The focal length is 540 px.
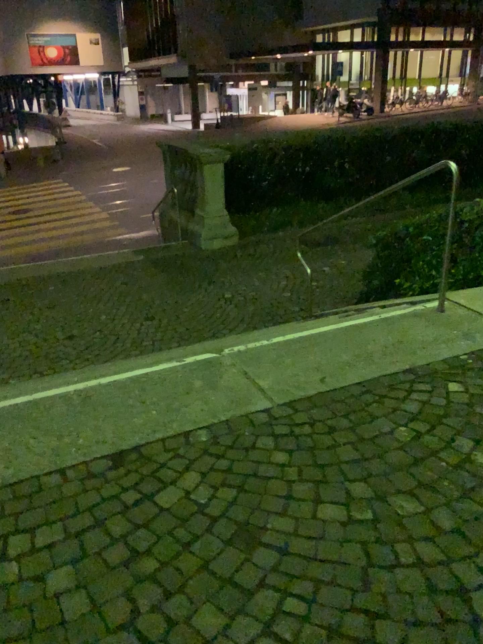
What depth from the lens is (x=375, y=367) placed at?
2.93 metres

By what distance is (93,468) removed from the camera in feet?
7.34

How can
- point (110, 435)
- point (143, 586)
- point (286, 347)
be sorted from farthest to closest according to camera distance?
point (286, 347)
point (110, 435)
point (143, 586)

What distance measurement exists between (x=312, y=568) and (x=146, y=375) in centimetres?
152

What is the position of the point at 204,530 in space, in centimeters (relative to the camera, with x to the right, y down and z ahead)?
(-13, 76, 188)

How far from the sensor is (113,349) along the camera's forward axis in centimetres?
493

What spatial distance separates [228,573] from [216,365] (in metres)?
1.42

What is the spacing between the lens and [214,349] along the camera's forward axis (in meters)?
3.21

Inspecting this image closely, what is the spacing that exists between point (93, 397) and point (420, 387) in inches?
65.8

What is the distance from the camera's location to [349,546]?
5.92 feet

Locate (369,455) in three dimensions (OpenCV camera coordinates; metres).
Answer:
(0.54, 0.59, 2.24)

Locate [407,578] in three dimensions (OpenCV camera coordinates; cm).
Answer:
(52, 82, 167)

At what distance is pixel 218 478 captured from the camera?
2145 millimetres

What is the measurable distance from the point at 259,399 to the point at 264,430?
0.81 feet

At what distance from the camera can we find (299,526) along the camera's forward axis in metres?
1.89

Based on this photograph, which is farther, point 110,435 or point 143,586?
point 110,435

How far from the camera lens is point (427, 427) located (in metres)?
2.39

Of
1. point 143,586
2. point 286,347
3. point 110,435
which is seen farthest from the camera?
point 286,347

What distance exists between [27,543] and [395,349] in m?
2.14

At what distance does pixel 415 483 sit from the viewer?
2.08 meters

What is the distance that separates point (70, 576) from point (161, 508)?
389 mm
